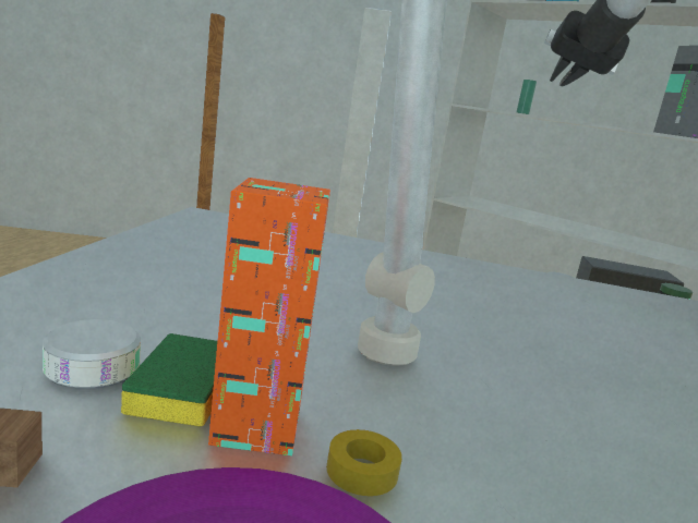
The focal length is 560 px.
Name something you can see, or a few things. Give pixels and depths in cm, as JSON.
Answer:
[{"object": "sponge", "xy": [173, 381], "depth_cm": 48.5}, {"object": "box", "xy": [266, 313], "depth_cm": 42.1}, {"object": "can", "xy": [91, 353], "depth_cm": 49.8}]

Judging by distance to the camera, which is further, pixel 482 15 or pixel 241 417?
pixel 482 15

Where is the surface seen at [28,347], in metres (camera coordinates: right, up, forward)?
(-0.322, -0.086, 0.562)

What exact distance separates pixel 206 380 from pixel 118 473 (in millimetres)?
108

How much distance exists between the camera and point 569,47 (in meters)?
0.690

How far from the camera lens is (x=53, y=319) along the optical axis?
62.7cm

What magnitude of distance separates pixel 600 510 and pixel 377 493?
183mm

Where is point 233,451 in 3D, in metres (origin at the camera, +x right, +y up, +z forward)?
(-0.093, -0.154, 0.452)

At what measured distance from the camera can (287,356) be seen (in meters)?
0.431

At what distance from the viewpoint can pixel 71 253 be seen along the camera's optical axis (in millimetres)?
846

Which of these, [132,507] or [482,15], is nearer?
[132,507]

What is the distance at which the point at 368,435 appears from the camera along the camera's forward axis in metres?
0.468

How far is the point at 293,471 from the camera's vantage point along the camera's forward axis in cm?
43.9

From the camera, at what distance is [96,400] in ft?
1.612

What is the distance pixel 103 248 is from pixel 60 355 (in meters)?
0.430

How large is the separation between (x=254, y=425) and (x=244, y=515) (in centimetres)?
8.4

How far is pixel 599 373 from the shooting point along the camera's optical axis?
27.91 inches

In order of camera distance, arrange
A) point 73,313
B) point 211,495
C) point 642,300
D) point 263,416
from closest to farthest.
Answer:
point 211,495
point 263,416
point 73,313
point 642,300
